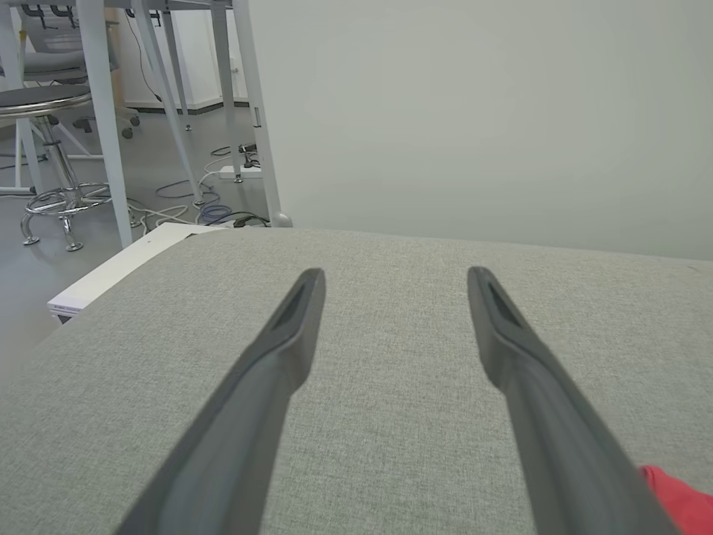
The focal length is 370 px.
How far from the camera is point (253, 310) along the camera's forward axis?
0.337 meters

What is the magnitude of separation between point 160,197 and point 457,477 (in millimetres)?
1669

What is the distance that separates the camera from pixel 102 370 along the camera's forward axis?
292mm

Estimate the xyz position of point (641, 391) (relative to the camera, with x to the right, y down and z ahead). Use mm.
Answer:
(198, 86, 236)

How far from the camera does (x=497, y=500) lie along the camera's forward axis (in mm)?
192

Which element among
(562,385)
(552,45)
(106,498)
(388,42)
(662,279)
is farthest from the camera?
(388,42)

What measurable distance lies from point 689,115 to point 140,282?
0.752 meters

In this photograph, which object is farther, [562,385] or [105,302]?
[105,302]

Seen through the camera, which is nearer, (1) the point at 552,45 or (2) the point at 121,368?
(2) the point at 121,368

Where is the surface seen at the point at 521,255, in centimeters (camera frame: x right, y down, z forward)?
(18.6, -1.3, 39.8)

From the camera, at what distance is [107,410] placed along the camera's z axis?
258 millimetres

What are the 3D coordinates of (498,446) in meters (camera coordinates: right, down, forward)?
(0.086, 0.109, 0.215)

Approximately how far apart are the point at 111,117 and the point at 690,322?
3.970 ft

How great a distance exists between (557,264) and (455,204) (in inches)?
11.70

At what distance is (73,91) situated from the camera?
1099 mm

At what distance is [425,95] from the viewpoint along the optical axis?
562 mm

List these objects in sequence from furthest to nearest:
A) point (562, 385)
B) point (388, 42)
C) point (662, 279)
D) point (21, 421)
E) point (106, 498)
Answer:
point (388, 42)
point (662, 279)
point (21, 421)
point (106, 498)
point (562, 385)

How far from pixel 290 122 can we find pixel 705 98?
2.121ft

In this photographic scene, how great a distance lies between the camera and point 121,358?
0.300m

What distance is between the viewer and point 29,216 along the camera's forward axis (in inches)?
49.83

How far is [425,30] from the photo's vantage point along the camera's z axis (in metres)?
0.510

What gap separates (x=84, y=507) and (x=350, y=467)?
150 mm

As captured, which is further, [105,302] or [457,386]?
[105,302]
